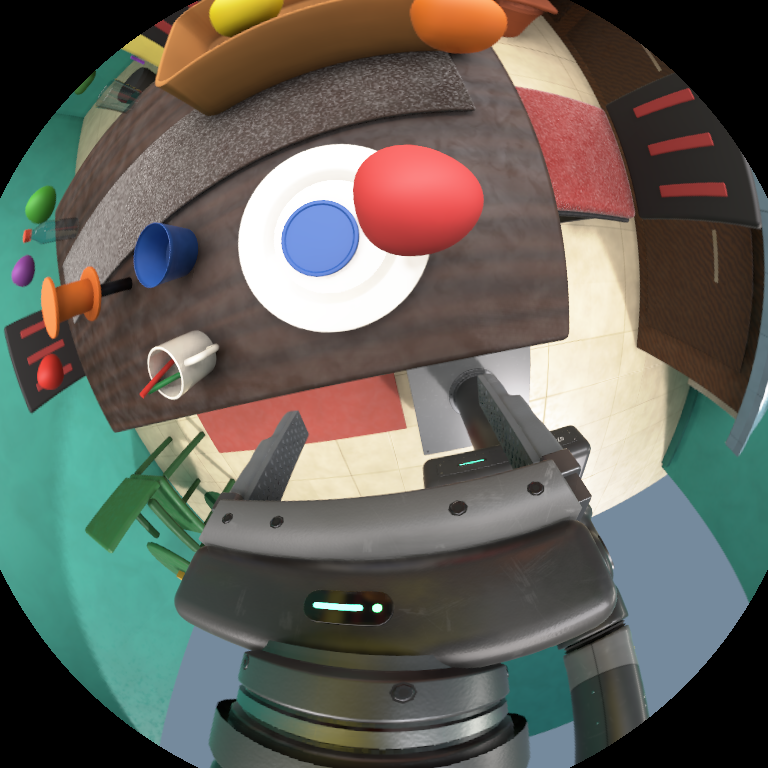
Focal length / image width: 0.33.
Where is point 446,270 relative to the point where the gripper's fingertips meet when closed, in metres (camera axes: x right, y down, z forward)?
(0.080, -0.163, 0.154)

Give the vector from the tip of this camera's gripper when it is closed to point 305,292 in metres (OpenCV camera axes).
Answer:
(-0.107, -0.137, 0.165)

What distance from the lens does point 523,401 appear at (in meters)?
0.11

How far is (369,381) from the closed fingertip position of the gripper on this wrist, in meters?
1.06

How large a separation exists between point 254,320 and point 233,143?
0.29 m

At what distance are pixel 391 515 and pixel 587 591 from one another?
0.05 meters

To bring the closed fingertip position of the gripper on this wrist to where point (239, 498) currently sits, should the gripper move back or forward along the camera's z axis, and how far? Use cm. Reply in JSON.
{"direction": "back", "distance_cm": 6.6}

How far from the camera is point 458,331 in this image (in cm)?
34.4

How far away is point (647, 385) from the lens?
1.16 metres

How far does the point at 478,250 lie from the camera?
0.961 feet

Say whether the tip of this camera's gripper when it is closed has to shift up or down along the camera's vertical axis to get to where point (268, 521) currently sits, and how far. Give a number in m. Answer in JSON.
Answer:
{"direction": "down", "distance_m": 0.026}

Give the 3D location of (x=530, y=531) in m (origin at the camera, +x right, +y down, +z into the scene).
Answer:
(0.034, 0.034, 0.045)

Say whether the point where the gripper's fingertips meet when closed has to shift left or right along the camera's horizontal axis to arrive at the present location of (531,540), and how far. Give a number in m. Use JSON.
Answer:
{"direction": "right", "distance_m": 0.029}

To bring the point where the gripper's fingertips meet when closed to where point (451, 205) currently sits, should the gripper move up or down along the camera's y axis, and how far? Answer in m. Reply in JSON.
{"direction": "up", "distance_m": 0.116}

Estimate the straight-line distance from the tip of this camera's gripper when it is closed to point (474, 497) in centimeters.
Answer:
10.0

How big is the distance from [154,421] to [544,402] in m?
1.66

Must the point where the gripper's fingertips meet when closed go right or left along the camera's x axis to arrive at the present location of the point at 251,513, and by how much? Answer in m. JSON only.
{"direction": "left", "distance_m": 0.044}

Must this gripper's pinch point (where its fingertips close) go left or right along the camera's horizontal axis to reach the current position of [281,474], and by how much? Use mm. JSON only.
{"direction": "left", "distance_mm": 55}

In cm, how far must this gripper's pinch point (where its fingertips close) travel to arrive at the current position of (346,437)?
125.2

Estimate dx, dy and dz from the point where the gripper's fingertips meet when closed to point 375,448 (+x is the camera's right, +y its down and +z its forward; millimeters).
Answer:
(-49, 345, 1249)
